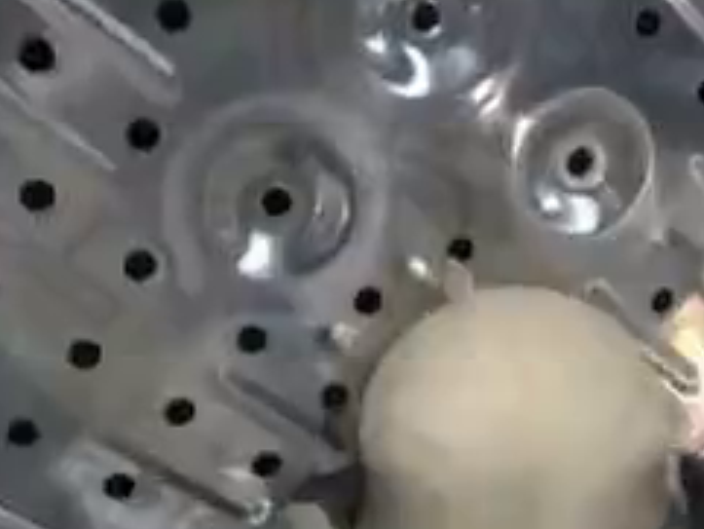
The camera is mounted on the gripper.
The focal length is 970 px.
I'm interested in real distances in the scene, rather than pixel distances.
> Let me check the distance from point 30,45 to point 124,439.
About 3.4 in
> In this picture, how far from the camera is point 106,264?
About 8.4 in
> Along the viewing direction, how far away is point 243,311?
About 8.7 in
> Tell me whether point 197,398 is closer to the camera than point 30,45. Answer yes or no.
No
